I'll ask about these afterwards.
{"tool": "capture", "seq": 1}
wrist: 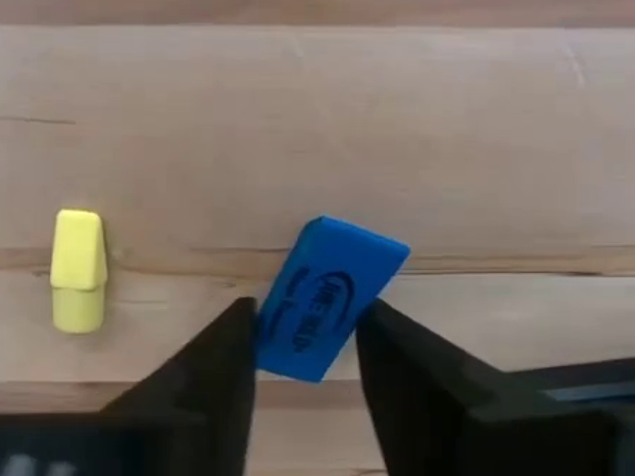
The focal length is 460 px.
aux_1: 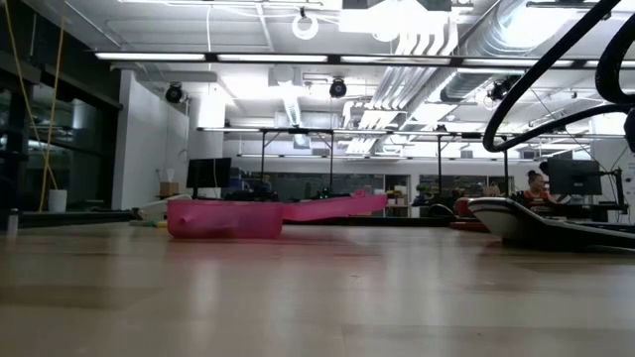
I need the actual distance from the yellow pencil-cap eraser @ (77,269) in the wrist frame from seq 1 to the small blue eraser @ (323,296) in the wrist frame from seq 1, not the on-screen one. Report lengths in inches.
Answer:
2.0 inches
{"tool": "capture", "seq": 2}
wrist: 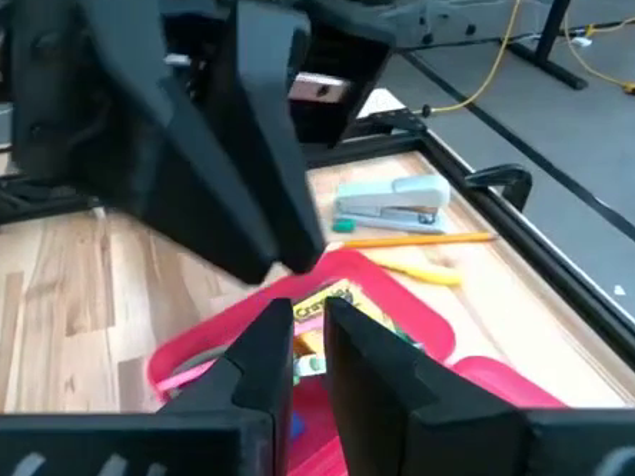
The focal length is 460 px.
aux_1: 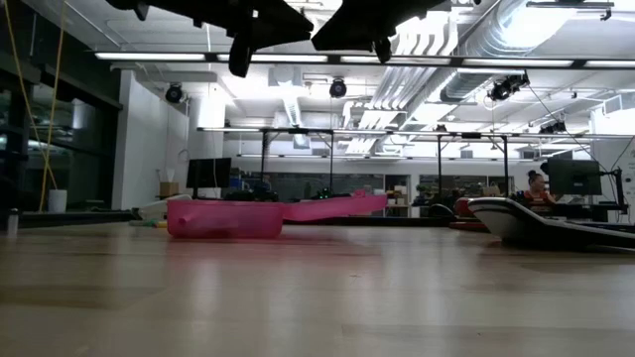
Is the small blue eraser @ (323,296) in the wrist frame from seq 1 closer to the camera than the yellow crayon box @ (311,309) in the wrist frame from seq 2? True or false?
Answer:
true
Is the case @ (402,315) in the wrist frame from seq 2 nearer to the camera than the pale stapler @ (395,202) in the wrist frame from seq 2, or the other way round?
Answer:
the case
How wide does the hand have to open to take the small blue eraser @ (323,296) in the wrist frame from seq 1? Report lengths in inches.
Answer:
0.8 inches
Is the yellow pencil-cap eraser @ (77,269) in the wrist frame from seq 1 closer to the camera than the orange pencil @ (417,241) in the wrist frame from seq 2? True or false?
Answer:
true
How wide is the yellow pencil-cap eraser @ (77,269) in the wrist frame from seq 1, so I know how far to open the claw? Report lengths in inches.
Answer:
0.5 inches
